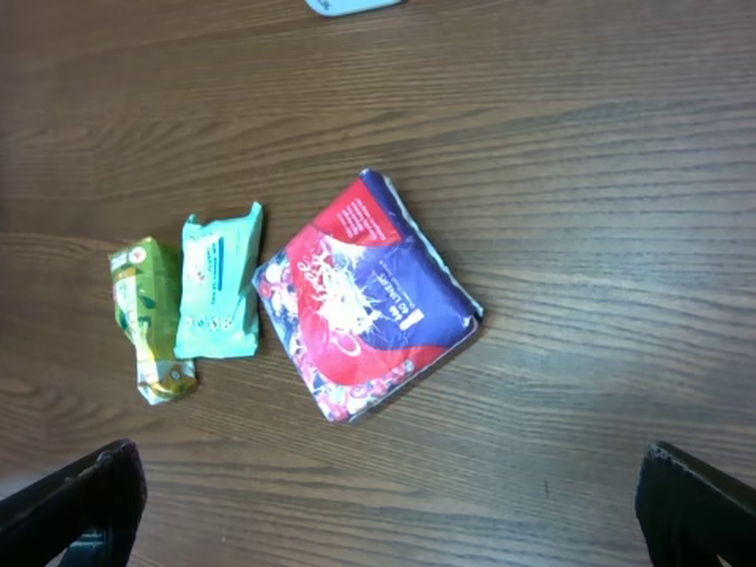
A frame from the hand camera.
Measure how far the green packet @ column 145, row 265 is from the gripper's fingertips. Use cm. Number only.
41.3

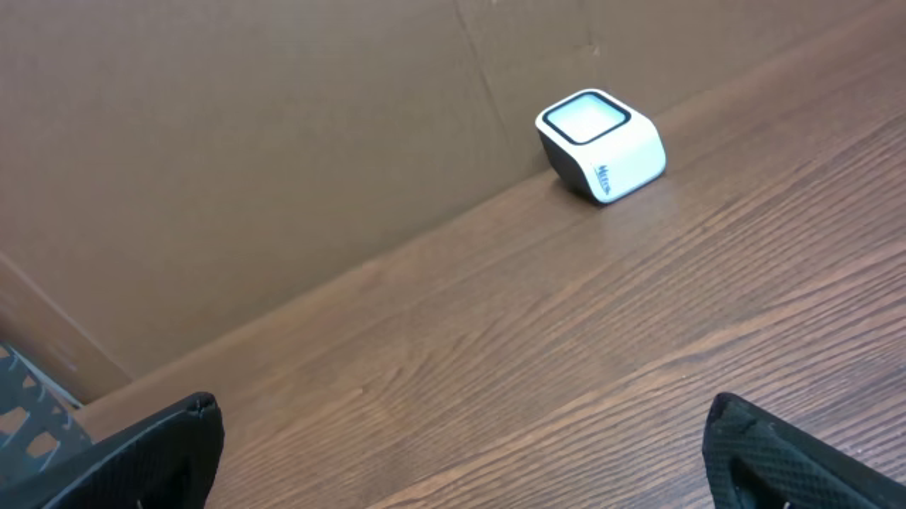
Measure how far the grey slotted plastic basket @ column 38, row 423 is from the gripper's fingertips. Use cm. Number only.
32.8

